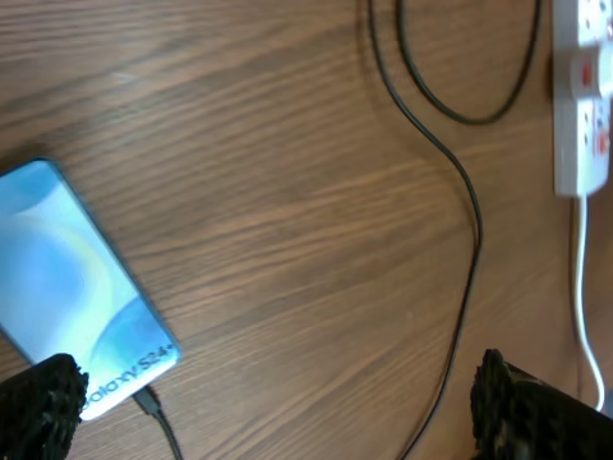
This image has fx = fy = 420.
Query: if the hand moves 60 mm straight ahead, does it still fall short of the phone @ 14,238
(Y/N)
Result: Y.
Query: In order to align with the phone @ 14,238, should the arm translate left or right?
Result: Left for the phone @ 14,238.
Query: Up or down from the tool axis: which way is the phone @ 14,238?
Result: You'd move down.
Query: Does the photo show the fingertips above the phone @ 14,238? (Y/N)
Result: N.
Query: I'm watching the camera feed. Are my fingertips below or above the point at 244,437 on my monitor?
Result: In the picture, the fingertips are above the point at 244,437.
